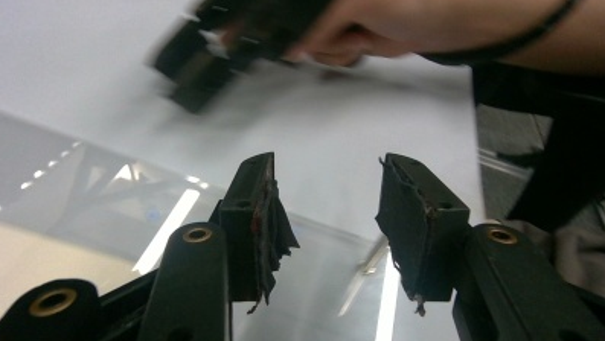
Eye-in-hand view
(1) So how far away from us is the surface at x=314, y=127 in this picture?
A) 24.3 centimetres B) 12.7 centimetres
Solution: A) 24.3 centimetres
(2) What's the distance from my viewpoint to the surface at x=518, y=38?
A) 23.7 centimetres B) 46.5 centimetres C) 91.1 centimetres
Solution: A) 23.7 centimetres
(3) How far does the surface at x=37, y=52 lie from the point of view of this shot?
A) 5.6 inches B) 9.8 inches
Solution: B) 9.8 inches
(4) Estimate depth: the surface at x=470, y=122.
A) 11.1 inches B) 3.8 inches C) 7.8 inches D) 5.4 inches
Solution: A) 11.1 inches
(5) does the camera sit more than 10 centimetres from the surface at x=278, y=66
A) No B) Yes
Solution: B) Yes
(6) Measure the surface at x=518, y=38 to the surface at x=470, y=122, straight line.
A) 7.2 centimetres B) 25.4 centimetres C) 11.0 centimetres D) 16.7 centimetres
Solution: A) 7.2 centimetres
